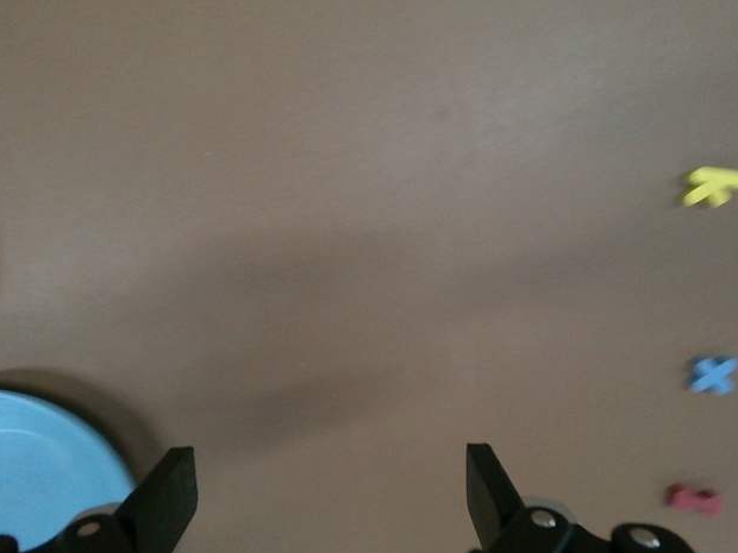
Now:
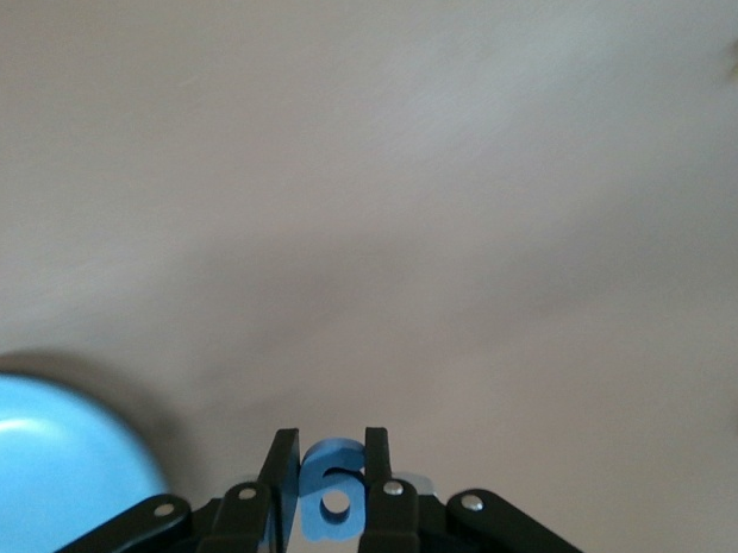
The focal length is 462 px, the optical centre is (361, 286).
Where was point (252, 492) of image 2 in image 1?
on the gripper
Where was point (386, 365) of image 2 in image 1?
[362, 412]
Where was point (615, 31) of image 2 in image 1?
[589, 149]
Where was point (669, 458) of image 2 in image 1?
[605, 519]
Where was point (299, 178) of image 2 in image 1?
[303, 244]
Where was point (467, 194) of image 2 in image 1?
[448, 272]
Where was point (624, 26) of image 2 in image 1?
[596, 146]
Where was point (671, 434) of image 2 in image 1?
[609, 498]
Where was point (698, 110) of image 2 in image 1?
[653, 222]
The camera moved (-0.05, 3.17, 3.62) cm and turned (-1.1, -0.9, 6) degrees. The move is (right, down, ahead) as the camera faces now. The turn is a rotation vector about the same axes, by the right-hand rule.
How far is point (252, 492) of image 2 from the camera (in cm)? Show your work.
In image 1: it moves with the camera, so can't triangulate
Depth by eye ~ 11.6 cm
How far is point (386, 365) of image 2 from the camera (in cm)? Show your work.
In image 1: (362, 412)
Lens distortion: small
With the camera's turn undone = (362, 412) rotated by (1.1, 0.9, -6) degrees = (382, 401)
Disparity in y = 401 - 365 = 36 px
Pixels from centre = 401 - 286 = 115 px
Depth = (focal length * move down - pixels from centre * move ahead) / disparity = (462 * 3.17 - 115 * 3.62) / 36 = (1464.54 - 416.3) / 36 = 1048.24 / 36 = 29.1 cm
